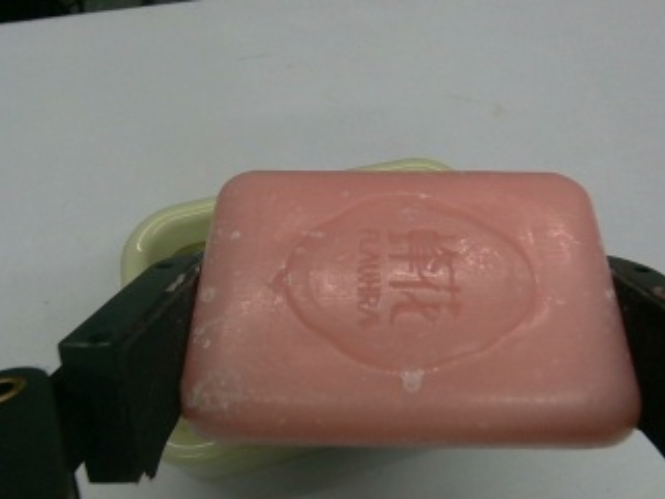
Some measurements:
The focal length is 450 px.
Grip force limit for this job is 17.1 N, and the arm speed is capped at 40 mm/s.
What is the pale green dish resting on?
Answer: A white surface.
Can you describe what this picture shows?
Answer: A gripper with dark jaws holds a pink bar of soap with an oval stamp above a pale green dish on a white surface.
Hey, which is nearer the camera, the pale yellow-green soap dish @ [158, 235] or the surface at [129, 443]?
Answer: The surface at [129, 443]
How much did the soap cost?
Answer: Can't tell from the photo.
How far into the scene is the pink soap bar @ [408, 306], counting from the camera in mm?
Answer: Around 76 millimeters
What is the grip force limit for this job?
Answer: 17.1 N
